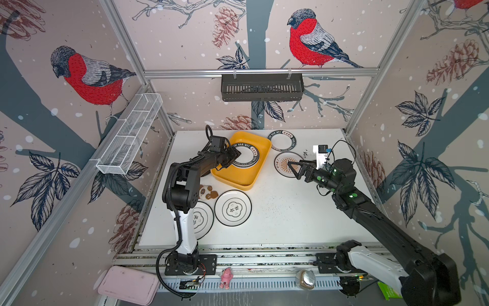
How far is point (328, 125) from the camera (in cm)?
123.9
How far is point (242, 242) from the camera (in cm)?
80.9
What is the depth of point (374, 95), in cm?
102.2
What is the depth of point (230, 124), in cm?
123.1
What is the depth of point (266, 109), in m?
1.157
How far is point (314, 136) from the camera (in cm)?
120.5
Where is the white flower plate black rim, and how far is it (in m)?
(233, 207), 0.894 m
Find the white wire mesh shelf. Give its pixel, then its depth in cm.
(149, 103), 93.9 cm
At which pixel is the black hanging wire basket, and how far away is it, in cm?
(289, 86), 95.4 cm
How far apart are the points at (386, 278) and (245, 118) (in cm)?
97.2
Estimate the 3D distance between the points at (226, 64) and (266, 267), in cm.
94.1
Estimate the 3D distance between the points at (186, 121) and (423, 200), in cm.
124.7
